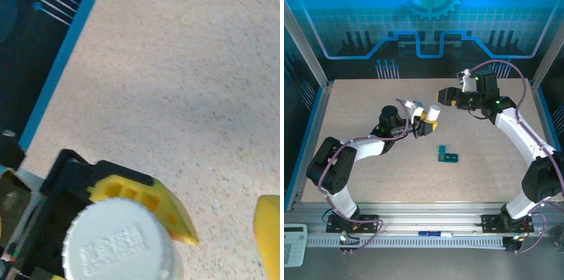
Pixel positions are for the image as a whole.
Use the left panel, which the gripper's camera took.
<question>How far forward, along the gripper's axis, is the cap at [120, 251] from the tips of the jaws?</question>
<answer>1.5 centimeters.</answer>
